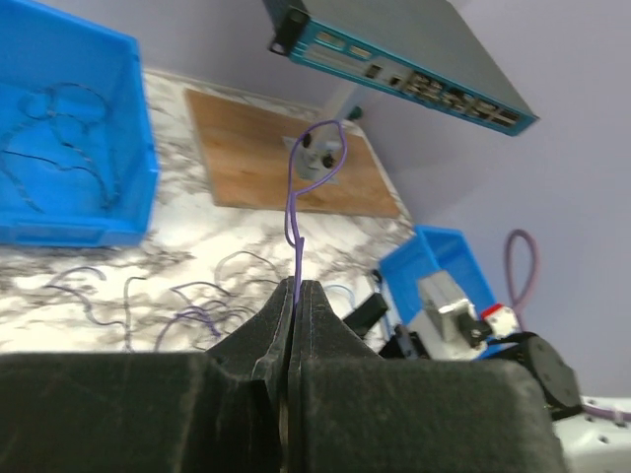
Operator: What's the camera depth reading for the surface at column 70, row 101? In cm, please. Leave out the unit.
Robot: 47.8
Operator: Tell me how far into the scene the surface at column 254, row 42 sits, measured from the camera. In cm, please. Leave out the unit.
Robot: 65.8
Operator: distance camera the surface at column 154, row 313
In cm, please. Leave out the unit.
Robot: 42.0
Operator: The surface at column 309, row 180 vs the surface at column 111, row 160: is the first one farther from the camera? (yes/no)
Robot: yes
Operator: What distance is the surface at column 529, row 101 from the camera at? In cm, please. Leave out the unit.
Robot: 72.5
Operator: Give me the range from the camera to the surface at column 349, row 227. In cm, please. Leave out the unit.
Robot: 72.6
